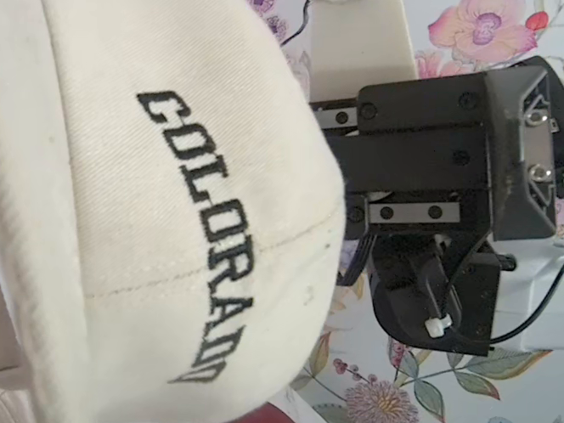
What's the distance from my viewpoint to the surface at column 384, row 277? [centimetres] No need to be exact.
37 cm.

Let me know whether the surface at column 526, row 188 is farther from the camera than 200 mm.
Yes.

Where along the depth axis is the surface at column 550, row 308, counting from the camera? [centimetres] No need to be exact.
40 cm.

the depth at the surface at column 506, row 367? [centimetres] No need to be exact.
82 cm.

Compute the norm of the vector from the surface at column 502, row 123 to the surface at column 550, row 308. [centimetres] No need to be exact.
17 cm.

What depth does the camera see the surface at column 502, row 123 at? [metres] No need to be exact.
0.26 m.

